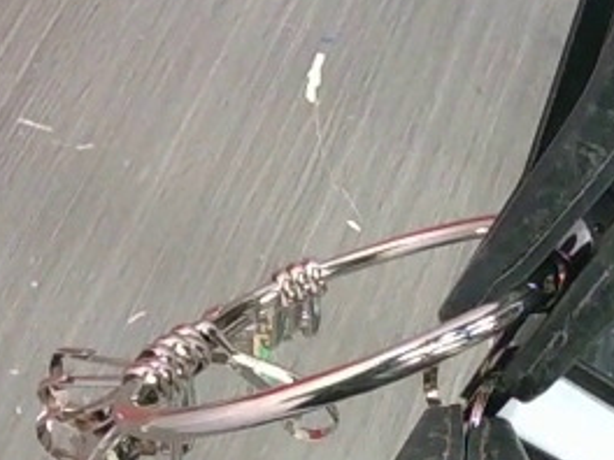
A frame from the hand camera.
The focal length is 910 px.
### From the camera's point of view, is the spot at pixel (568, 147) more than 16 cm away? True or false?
False.

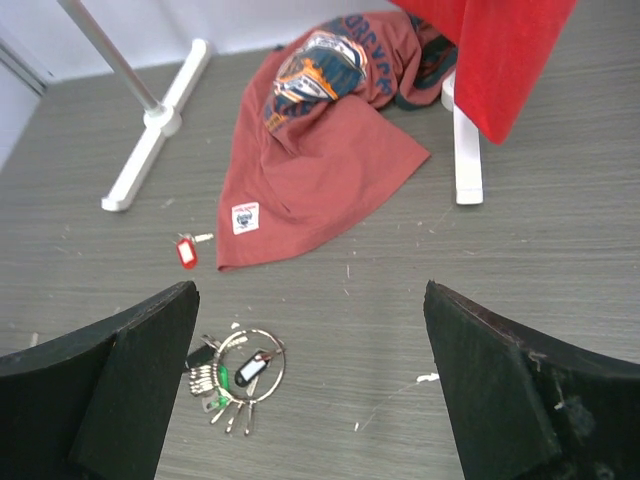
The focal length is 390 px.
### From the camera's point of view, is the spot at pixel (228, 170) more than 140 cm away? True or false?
False.

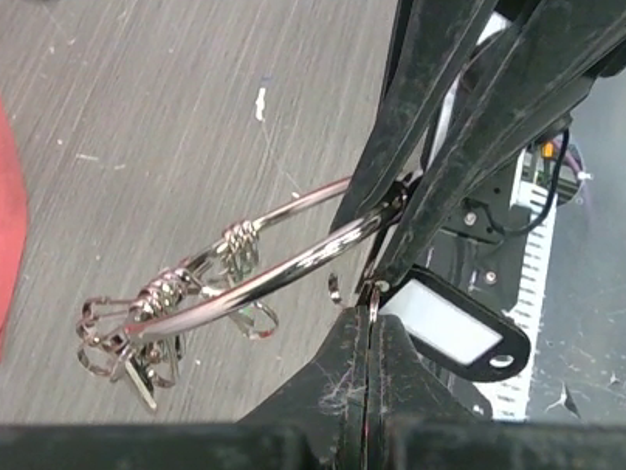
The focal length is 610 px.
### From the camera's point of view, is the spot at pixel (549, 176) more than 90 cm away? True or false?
False.

